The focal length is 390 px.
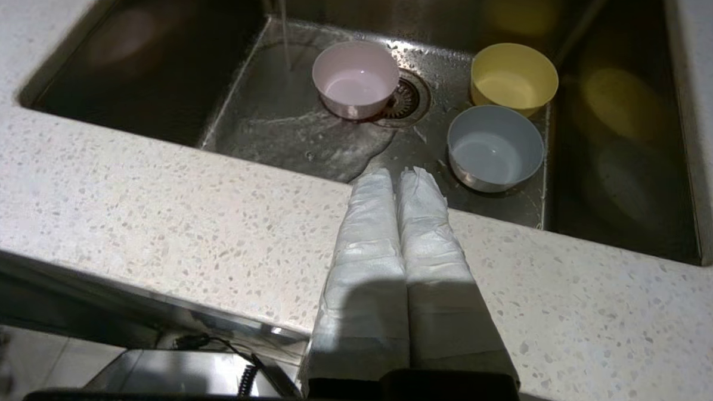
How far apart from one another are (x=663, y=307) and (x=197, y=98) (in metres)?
0.53

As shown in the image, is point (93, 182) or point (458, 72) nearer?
point (93, 182)

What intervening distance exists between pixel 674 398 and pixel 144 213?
12.86 inches

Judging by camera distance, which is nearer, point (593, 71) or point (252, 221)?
point (252, 221)

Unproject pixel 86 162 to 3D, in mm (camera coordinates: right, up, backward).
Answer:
(-190, 26, -267)

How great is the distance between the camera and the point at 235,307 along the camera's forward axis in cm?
22.4

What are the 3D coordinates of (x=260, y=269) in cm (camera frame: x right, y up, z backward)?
(-5.9, -4.3, -23.5)

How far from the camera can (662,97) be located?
0.34 meters

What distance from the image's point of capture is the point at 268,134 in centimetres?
54.4

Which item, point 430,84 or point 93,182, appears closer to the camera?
point 93,182

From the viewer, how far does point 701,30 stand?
0.33 metres

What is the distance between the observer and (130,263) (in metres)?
0.23

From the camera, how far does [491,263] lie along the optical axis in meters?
0.23

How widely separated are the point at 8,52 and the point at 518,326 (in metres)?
0.44

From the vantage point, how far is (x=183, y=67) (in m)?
0.48

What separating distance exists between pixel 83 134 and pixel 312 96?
0.35m

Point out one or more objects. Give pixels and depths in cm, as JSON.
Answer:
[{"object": "grey-blue bowl", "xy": [495, 147], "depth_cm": 53.8}, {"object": "yellow bowl", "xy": [514, 74], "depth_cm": 57.6}, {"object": "drain strainer", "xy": [406, 98], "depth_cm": 58.6}, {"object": "pale pink bowl", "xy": [355, 79], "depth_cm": 58.6}]

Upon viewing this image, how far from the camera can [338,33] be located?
642 mm
